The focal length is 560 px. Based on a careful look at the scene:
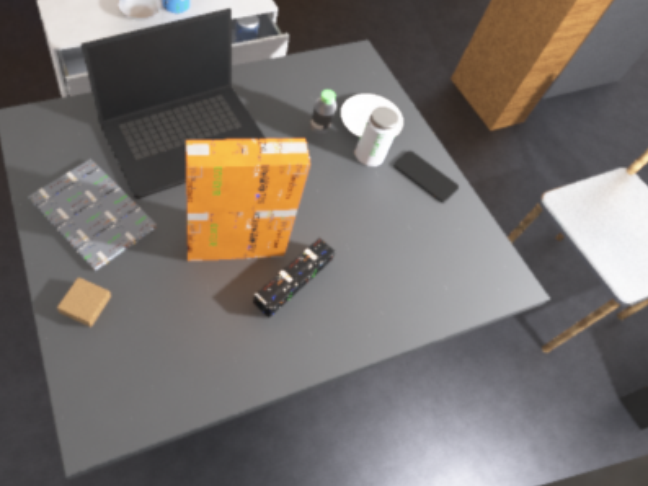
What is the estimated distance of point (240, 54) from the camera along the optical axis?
171.9 cm

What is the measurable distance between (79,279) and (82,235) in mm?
107

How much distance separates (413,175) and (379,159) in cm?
9.0

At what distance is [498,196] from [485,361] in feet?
2.593

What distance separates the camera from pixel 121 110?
1.234 metres

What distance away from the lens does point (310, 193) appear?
49.71 inches

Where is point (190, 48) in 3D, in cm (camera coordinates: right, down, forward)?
(-29.9, -43.8, 122.1)

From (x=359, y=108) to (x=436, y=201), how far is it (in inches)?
12.24

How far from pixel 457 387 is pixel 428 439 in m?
0.226

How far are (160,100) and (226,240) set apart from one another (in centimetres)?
43.7

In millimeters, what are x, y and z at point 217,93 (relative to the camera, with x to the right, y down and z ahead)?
(-260, -368, 1348)

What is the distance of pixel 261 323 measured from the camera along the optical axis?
1.079 m

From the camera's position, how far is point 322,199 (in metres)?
1.260

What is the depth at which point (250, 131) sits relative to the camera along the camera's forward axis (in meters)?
1.306

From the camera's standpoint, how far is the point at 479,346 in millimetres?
2184

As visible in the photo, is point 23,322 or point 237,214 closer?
point 237,214

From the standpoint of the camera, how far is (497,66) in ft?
8.656

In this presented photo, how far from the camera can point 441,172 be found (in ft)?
4.497

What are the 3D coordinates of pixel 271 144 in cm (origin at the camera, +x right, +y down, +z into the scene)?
(-8.6, -16.3, 91.4)
